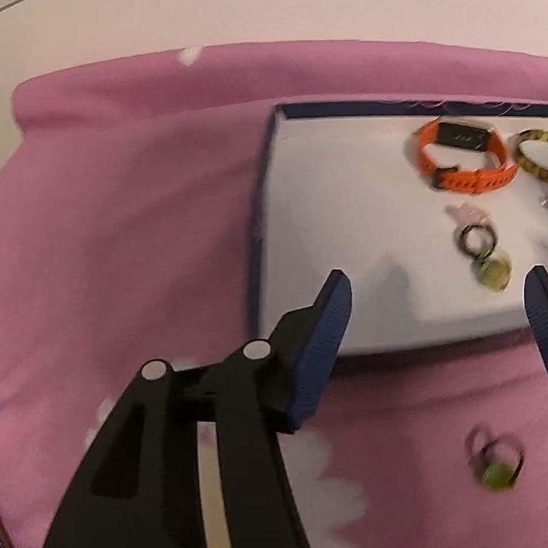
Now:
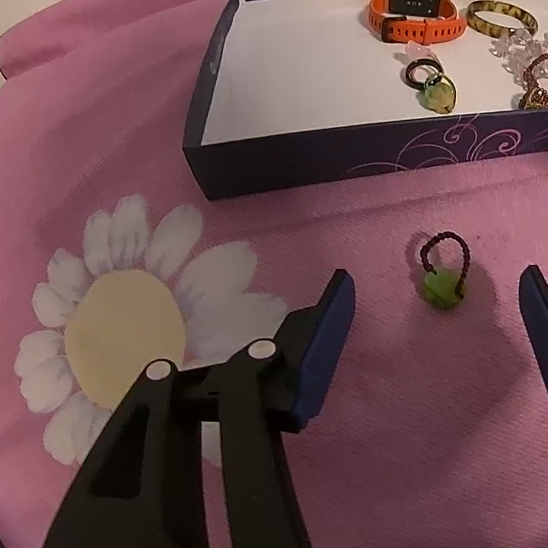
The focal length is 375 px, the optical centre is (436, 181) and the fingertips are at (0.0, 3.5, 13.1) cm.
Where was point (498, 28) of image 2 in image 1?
[547, 172]
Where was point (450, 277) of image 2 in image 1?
[506, 472]
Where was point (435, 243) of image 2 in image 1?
[494, 444]
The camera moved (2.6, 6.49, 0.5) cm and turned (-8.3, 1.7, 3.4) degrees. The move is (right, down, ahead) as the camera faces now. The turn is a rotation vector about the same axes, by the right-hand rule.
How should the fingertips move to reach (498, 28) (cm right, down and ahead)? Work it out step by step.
Match in image 1: (547, 172)
Lens distortion: too large to triangulate
Estimated depth ~ 26.5 cm
Right of the camera ~ 4.7 cm
Down from the camera ~ -11.6 cm
From the fingertips = (right, down, depth) - fingertips = (4.7, -11.6, 26.5) - (0.0, 3.5, 13.1) = (4.7, -15.1, 13.4) cm
Would the fingertips close on that exact spot? no
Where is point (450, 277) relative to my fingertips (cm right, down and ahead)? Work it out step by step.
Match in image 1: (506, 472)
Lens distortion: too large to triangulate
Estimated depth ~ 13.2 cm
Right of the camera = (x - centre x) * depth / focal length = (450 - 436) * 13.2 / 375 = 0.5 cm
Down from the camera = (y - centre y) * depth / focal length = (277 - 181) * 13.2 / 375 = 3.4 cm
From the fingertips = (right, down, depth) - fingertips = (0.5, 3.4, 13.2) - (0.0, 3.5, 13.1) = (0.5, -0.1, 0.1) cm
Would the fingertips close on that exact spot? yes
